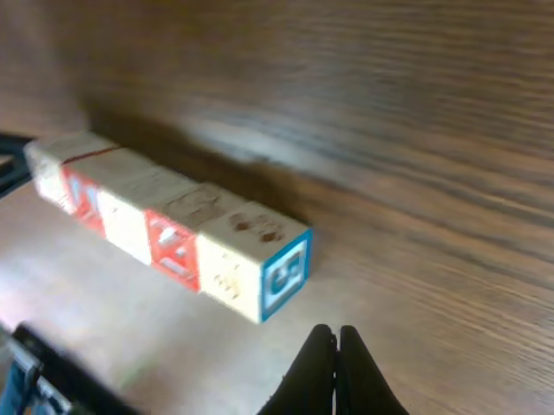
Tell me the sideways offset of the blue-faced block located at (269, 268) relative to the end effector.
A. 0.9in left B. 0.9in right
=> A.
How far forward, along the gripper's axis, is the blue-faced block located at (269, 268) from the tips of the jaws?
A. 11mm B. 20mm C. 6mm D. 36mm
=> D.
